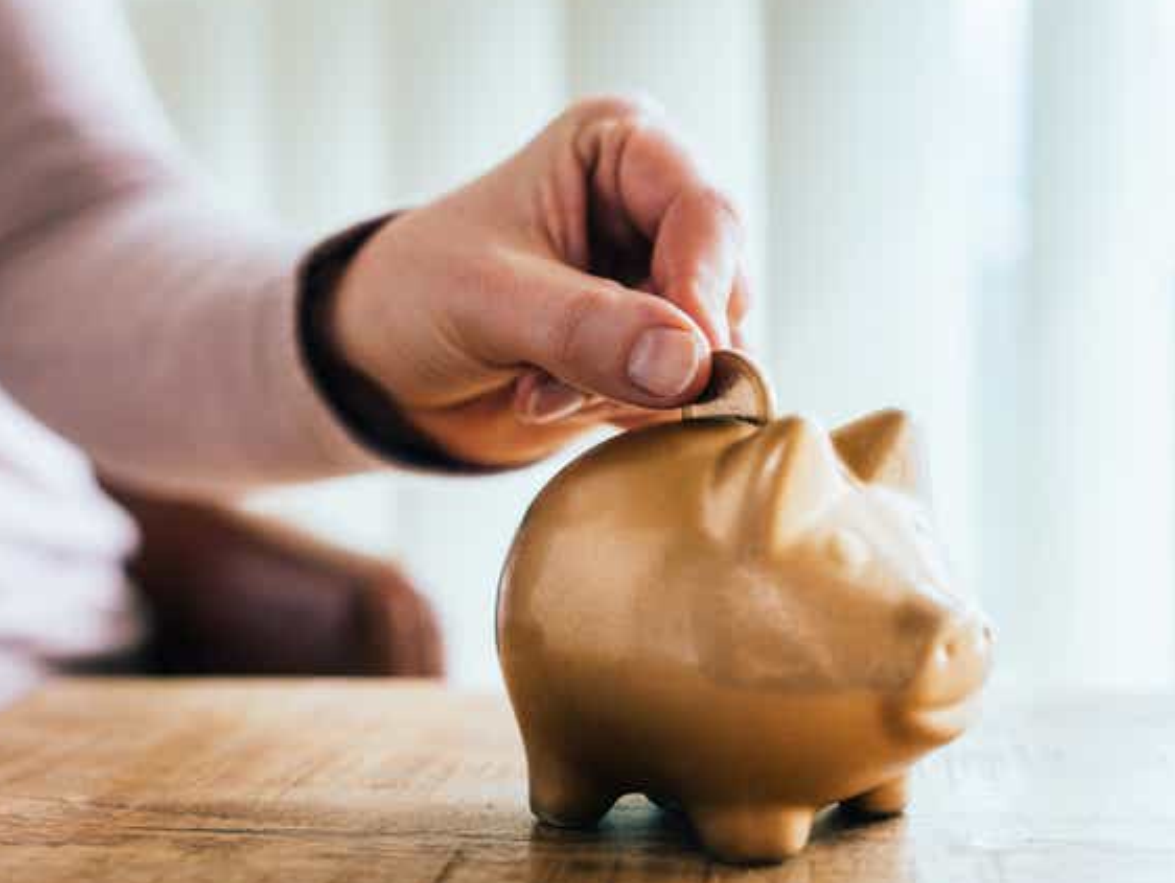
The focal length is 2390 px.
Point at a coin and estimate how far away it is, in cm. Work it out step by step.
Pixel: (734, 392)
Endpoints: (682, 409), (768, 381)
Apparent size = sqrt((768 - 682)^2 + (409 - 381)^2) = 90 px
Physical size: about 2.3 cm
Distance from the camera = focal length * physical size / apparent size = 2390 * 2.3 / 90 = 61.1 cm
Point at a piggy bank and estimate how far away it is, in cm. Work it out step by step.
Pixel: (736, 628)
Endpoints: (502, 662), (971, 607)
Apparent size = sqrt((971 - 502)^2 + (662 - 607)^2) = 472 px
Physical size: about 11.1 cm
Distance from the camera = focal length * physical size / apparent size = 2390 * 11.1 / 472 = 56.2 cm
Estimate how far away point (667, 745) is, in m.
0.568
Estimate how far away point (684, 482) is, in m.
0.571
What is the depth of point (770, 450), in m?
0.566
